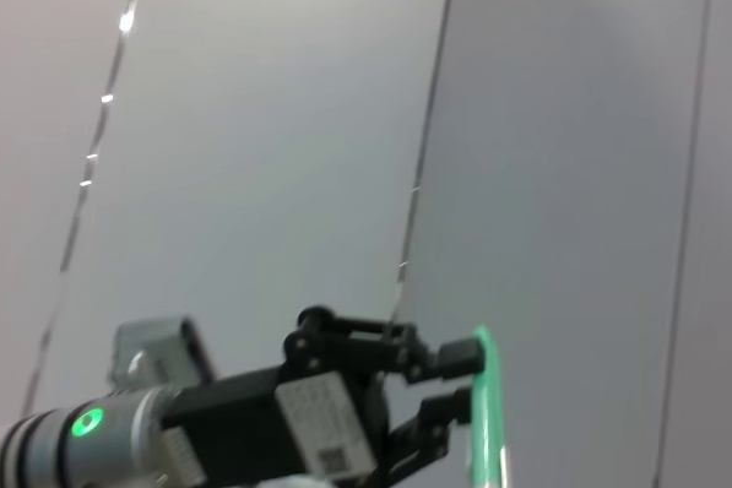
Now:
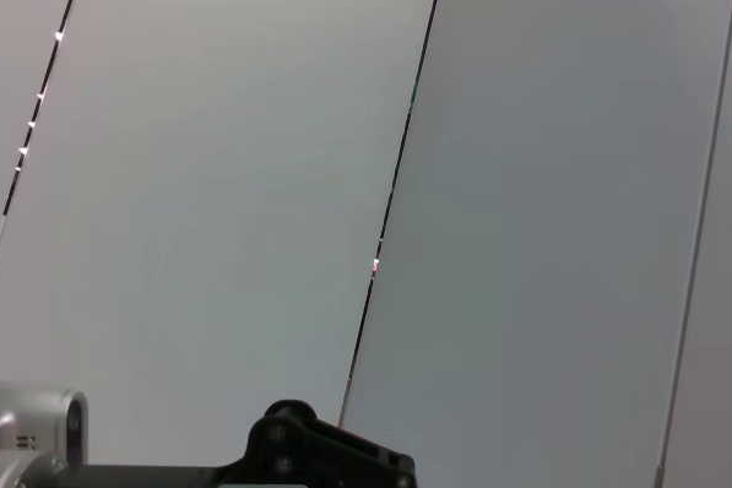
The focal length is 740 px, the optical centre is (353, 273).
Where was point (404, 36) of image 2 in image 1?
[408, 94]
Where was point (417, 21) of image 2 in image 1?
[420, 80]
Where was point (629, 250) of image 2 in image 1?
[620, 284]
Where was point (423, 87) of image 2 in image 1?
[429, 139]
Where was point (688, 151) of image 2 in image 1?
[665, 191]
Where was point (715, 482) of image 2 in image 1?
out of view
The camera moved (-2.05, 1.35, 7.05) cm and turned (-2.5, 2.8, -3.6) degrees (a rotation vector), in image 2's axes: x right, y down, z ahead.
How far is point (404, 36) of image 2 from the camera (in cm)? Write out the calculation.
Match in image 1: (408, 94)
Lens distortion: small
Without the rotation = (408, 94) rotated by (2.5, -2.8, 3.6) degrees = (384, 63)
Parallax in y = 63 - 36 = 27 px
Pixels from centre = 63 - 273 = -210 px
Depth = (focal length * move down - pixels from centre * move ahead) / parallax = (740 * 1.35 - (-210) * 7.05) / 27 = (999 - (-1480.5)) / 27 = 2479.5 / 27 = 91.8 cm
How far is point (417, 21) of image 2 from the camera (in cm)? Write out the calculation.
Match in image 1: (420, 80)
Lens distortion: small
Without the rotation = (420, 80) rotated by (2.5, -2.8, 3.6) degrees = (397, 49)
Parallax in y = 49 - 21 = 28 px
Pixels from centre = 49 - 273 = -224 px
Depth = (focal length * move down - pixels from centre * move ahead) / parallax = (740 * 1.35 - (-224) * 7.05) / 28 = (999 - (-1579.2)) / 28 = 2578.2 / 28 = 92.1 cm
